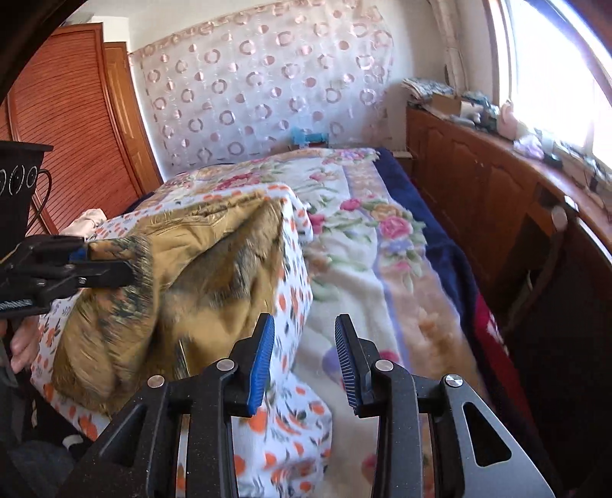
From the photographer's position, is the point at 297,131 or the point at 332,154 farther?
the point at 297,131

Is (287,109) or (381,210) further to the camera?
(287,109)

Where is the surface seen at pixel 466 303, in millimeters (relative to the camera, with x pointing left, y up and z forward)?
(-324, -86, 391)

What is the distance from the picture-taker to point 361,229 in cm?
68.1

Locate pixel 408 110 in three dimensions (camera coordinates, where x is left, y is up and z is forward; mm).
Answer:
(-869, 1266, 1559)

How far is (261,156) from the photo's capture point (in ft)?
6.44

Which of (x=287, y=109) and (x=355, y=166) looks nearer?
(x=355, y=166)

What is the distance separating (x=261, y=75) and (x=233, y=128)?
54.1 centimetres

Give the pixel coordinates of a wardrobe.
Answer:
[75,133]

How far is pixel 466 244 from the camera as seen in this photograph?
1.12 metres

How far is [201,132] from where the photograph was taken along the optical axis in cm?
177.4

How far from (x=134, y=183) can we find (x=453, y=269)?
1.64 metres

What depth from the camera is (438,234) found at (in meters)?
0.64

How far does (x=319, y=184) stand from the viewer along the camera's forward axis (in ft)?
3.19

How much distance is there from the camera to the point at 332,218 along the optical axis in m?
0.75

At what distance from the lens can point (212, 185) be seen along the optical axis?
1.18 meters

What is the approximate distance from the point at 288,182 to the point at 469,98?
139.8cm

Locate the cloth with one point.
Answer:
(213,275)

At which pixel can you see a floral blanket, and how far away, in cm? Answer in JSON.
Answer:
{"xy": [363, 238], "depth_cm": 64.8}

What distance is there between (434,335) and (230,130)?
6.926ft
